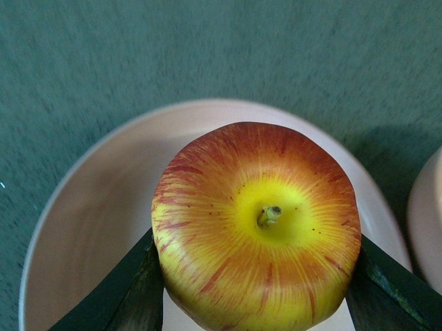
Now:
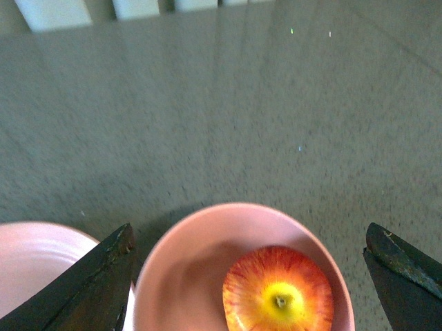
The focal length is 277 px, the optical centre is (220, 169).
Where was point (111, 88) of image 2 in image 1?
out of view
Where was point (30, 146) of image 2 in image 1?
[207, 33]
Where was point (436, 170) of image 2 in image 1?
out of view
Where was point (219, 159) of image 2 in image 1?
[419, 82]
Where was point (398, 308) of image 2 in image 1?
on the gripper
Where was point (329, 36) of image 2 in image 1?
out of view
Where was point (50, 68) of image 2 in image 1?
out of view
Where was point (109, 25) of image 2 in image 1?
out of view
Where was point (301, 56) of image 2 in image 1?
out of view
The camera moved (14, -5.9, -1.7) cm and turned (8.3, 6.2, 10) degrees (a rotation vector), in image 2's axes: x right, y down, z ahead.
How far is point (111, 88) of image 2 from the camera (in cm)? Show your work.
Match in image 1: out of view, so can't triangulate
Estimated depth ≈ 35.0 cm
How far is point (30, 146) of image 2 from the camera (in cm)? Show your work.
Match in image 1: (207, 33)
Lens distortion: small
Without the rotation = (207, 33) rotated by (-8.3, -6.2, -10) degrees = (159, 85)
Disparity in x = 159 - 30 = 129 px
Pixels from centre = 159 - 220 = -61 px
Depth = (focal length * move right - pixels from centre * move ahead) / disparity = (277 * 14 - (-61) * (-1.7)) / 129 = (3878 - 103.7) / 129 = 3774.3 / 129 = 29.3 cm
